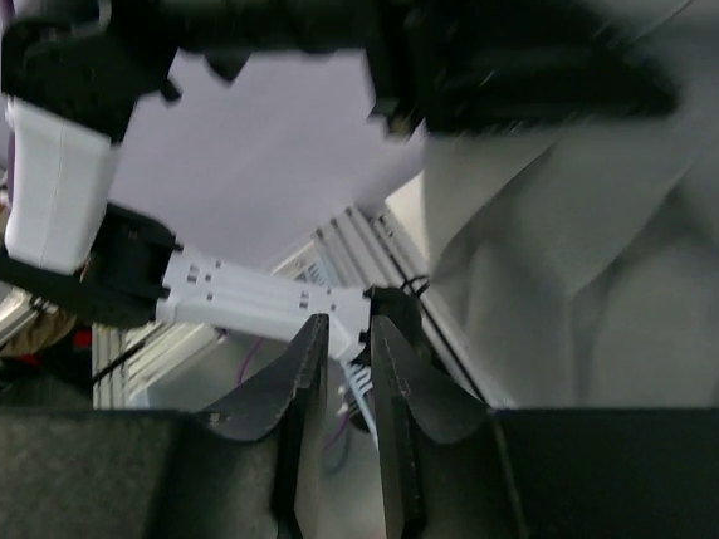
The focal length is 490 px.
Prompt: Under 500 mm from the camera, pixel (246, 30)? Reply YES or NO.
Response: YES

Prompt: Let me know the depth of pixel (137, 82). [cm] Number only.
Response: 21.6

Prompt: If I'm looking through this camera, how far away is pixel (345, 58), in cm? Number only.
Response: 62.9

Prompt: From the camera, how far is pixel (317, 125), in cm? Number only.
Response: 68.1

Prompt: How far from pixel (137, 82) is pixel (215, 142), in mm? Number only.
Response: 441

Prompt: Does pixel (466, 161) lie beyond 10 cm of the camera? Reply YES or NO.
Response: YES

